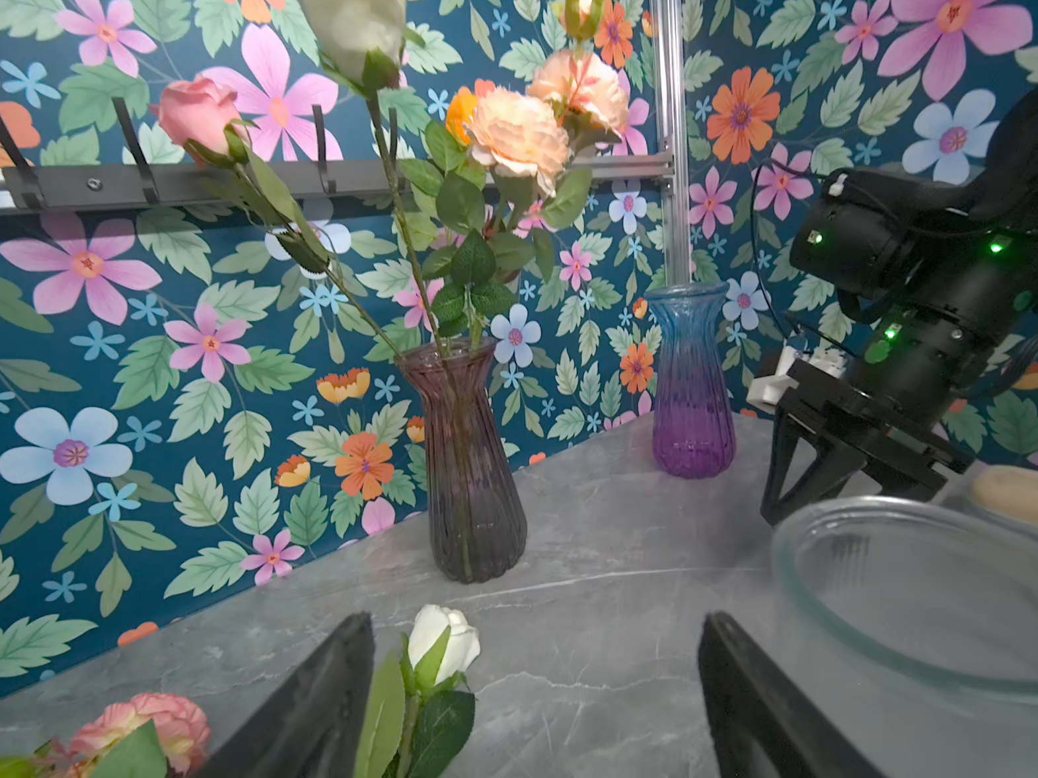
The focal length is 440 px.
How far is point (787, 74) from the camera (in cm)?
61.6
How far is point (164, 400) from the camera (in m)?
0.455
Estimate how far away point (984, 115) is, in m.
0.475
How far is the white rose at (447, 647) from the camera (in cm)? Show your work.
Physical span ≈ 5.1 cm
Edges: (414, 623), (470, 664)
Span in the image = √((470 - 414)² + (664 - 623)²) = 69 px
Depth = focal length · physical span / span in the image = 440 · 5.1 / 69 = 32.5 cm
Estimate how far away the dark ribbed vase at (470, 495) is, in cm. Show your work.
Physical span ≈ 21.0 cm
Edges: (447, 357), (485, 580)
Span in the image = √((485 - 447)² + (580 - 357)²) = 226 px
Depth = focal length · physical span / span in the image = 440 · 21.0 / 226 = 40.9 cm
